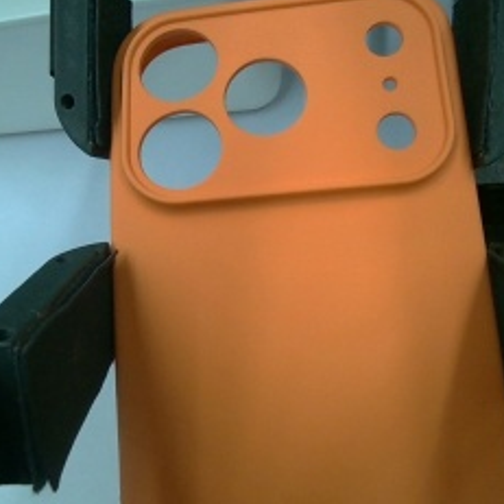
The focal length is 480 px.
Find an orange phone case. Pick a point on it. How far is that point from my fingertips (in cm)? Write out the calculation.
Where the fingertips would meet: at (287, 273), depth ≈ 11.4 cm
Orange phone case: at (313, 391), depth ≈ 8.1 cm
Forward = object depth − fingertip depth = 8.1 − 11.4 = -3.3 cm
Right of the fingertips ≈ 0.2 cm
Down from the fingertips ≈ 1.8 cm
Total distance = √(forward² + right² + down²) = √((-3.3)² + 0.2² + 1.8²) = 3.8 cm
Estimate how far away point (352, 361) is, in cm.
8.2
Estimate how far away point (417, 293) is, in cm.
8.3
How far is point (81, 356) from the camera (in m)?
0.07
